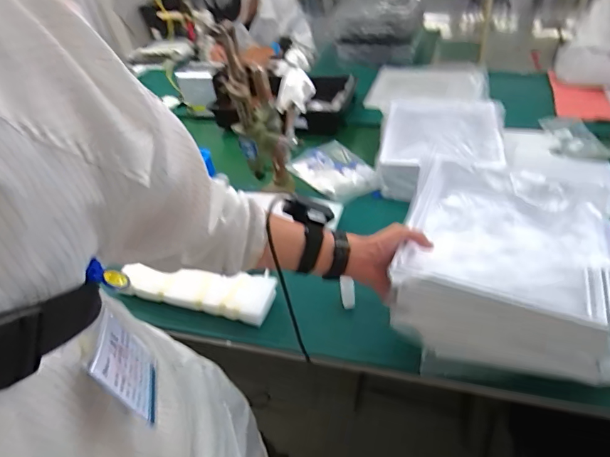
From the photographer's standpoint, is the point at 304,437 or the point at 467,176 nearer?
the point at 467,176

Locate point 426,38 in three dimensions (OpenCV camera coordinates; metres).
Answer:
(0.535, -0.835, 1.789)

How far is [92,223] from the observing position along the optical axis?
26.4 centimetres

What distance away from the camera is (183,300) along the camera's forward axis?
0.80 m

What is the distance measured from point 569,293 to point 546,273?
3.6cm

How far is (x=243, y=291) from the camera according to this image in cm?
78.1

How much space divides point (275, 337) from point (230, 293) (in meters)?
0.12

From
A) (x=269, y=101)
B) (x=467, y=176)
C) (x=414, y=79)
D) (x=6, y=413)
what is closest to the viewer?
(x=6, y=413)

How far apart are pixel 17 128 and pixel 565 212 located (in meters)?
0.64

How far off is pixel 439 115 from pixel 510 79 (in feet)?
1.62

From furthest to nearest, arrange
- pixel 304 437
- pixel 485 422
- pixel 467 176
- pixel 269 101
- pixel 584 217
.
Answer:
1. pixel 304 437
2. pixel 485 422
3. pixel 269 101
4. pixel 467 176
5. pixel 584 217

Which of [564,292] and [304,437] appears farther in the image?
[304,437]

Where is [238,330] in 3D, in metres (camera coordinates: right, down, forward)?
(-0.116, 0.182, 0.763)

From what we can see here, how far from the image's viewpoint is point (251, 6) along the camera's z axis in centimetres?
188.7

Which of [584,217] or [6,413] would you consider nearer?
[6,413]

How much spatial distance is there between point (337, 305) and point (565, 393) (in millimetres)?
376

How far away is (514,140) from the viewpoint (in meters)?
1.12

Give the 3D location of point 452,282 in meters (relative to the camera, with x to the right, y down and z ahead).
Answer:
(0.191, 0.070, 0.525)

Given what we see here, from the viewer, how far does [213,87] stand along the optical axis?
4.570 ft

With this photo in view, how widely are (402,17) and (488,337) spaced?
1578 mm

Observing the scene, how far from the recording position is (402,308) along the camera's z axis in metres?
0.57

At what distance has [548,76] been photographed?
4.098ft

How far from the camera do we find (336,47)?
176.9 cm
